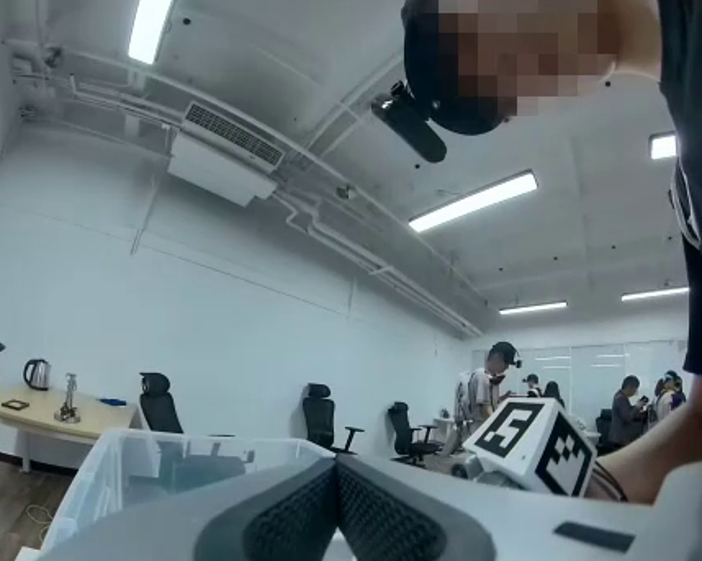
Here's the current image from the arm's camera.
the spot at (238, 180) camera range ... 2.14 m
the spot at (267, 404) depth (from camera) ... 2.25 m
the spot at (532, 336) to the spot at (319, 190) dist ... 5.07 m
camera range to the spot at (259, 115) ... 2.13 m
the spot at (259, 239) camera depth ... 2.72 m
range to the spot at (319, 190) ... 2.71 m
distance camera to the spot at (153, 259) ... 1.91 m
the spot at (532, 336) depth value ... 4.60 m
